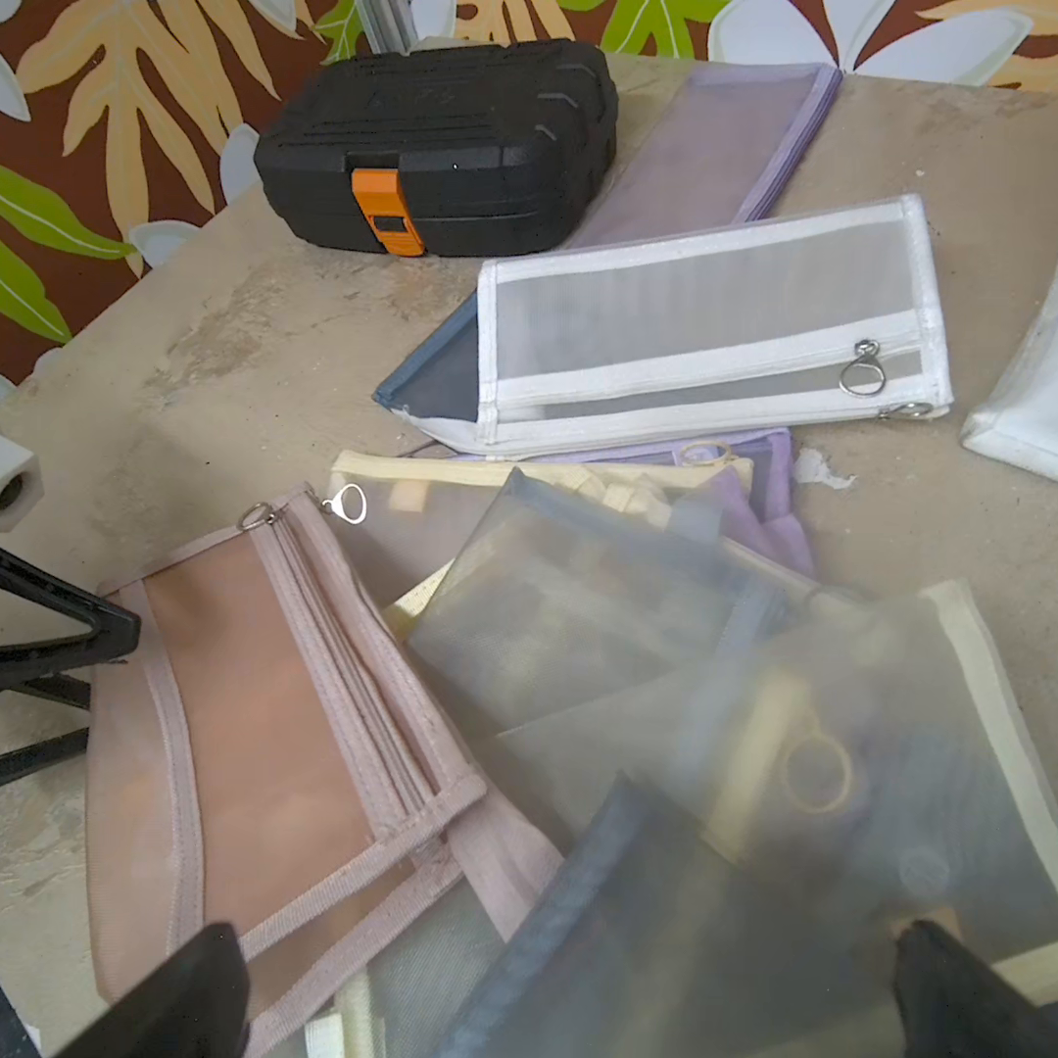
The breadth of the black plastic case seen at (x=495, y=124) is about 14.8 centimetres.
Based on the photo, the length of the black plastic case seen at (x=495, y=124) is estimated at 24.9 centimetres.
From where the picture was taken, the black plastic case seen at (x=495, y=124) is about 40.7 centimetres away.
